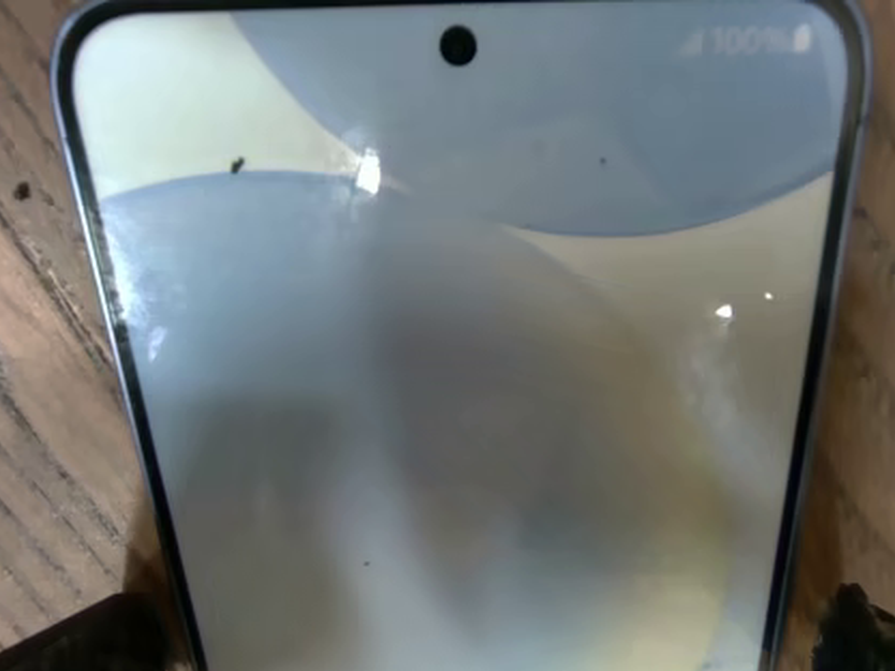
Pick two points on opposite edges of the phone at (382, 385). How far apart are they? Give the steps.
True size ≈ 8.1 cm
Edge pixels: (123, 385), (816, 385)
Apparent size = 816 − 123 = 693 px
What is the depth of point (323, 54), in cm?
6.5
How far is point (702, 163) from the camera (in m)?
0.07
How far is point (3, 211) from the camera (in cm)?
7.5
